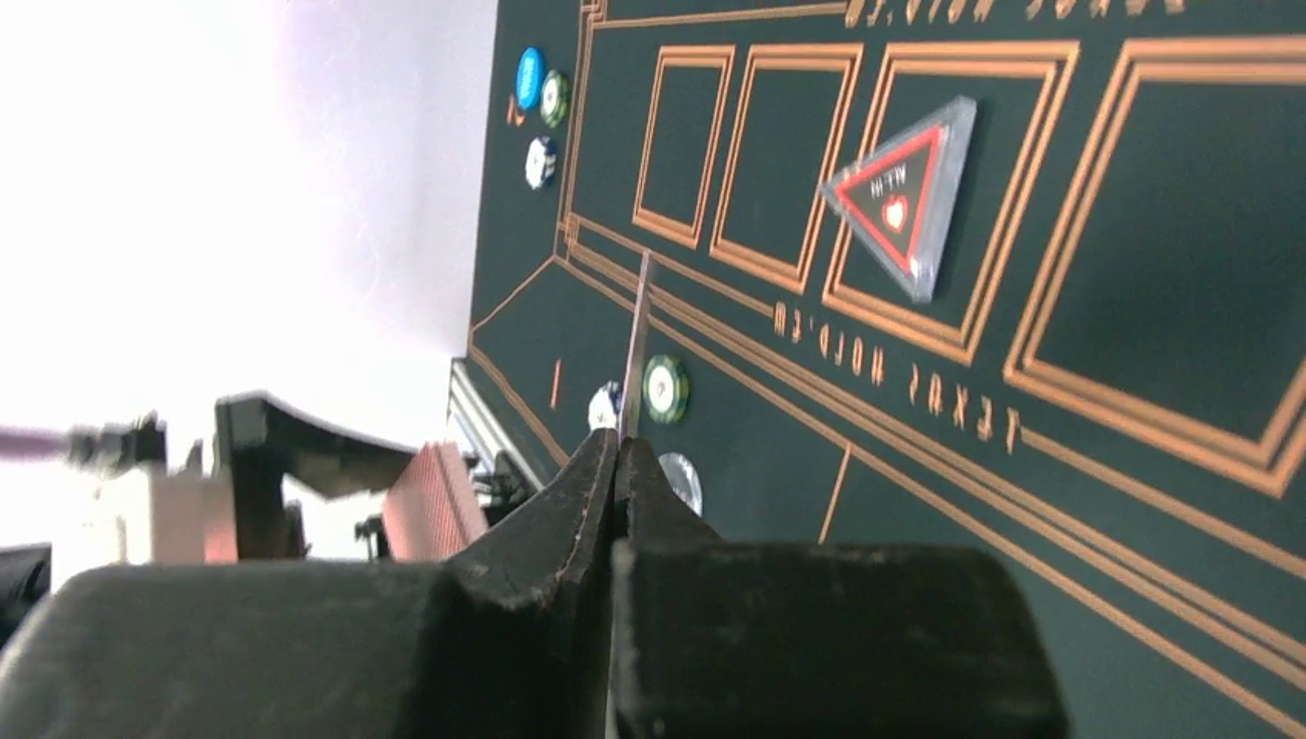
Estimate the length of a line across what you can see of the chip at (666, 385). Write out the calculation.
Real size ≈ 4.1 cm
Endpoints: (666, 356), (666, 422)
Apparent size = 422 - 356 = 66 px
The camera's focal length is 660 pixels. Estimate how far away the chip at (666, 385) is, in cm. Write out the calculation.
Distance = focal length * real size / apparent size = 660 * 4.1 / 66 = 41.0 cm
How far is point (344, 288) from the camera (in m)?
0.746
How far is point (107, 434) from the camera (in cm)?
18.2
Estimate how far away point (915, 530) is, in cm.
26.4
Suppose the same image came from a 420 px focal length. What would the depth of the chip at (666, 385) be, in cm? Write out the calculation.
Distance = focal length * real size / apparent size = 420 * 4.1 / 66 = 26.1 cm
